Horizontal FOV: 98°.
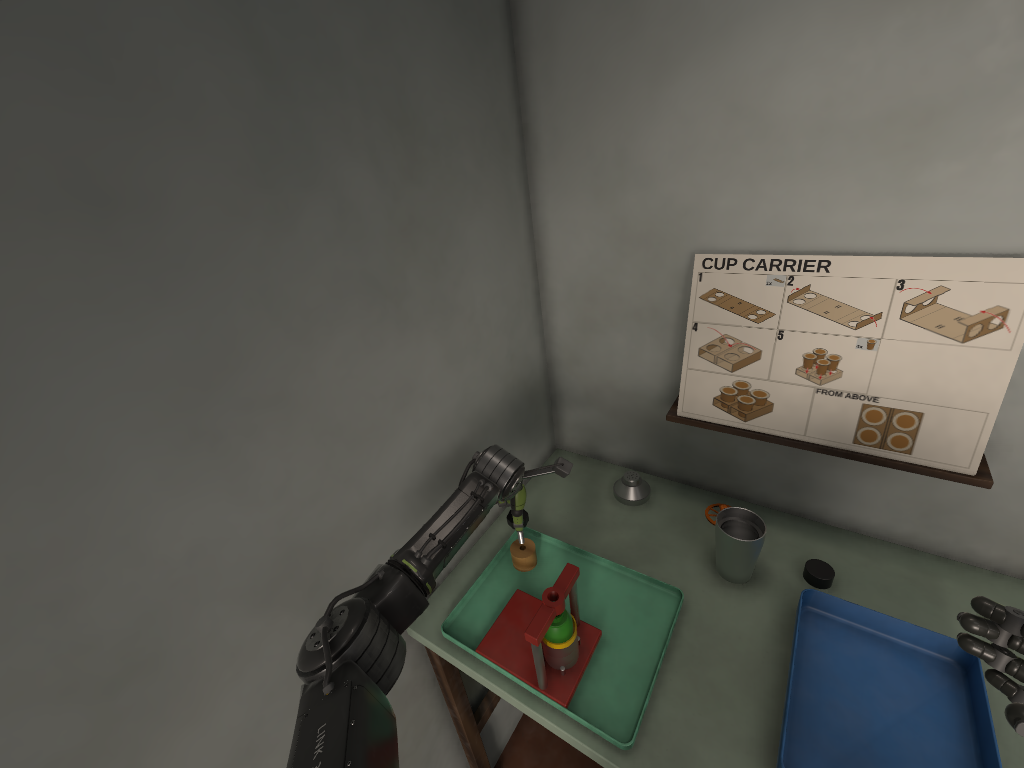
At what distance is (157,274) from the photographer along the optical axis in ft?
1.450

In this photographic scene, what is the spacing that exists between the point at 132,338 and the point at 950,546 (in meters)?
1.270

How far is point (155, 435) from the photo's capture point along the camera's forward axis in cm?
46.4

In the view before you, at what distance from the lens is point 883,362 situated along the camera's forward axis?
666 millimetres

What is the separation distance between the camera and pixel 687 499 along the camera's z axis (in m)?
1.023

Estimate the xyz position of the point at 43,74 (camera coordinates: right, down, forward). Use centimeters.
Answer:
(-37.8, -25.0, 35.9)

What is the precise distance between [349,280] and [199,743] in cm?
62.2

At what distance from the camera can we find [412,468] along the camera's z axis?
0.792 m

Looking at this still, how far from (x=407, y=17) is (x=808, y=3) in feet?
1.783

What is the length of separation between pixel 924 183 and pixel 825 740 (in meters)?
0.773

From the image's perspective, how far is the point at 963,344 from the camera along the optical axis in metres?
0.611

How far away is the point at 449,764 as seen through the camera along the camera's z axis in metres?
1.075

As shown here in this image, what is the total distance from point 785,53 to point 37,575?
1064 millimetres

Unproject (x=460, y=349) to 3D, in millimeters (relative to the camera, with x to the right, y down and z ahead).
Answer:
(-98, -66, 845)

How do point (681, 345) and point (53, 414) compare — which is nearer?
point (53, 414)

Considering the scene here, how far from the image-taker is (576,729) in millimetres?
657

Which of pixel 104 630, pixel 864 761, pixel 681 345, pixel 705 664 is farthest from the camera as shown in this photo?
pixel 681 345

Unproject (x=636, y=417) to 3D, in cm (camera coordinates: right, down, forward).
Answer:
(29.6, 8.0, 105.9)

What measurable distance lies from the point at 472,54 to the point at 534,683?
1.027 metres

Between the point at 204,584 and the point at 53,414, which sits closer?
the point at 53,414

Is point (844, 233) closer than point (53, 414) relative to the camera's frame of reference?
No

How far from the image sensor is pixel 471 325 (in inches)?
33.85

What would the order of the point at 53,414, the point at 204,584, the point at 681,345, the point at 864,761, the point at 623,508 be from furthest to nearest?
1. the point at 623,508
2. the point at 681,345
3. the point at 864,761
4. the point at 204,584
5. the point at 53,414
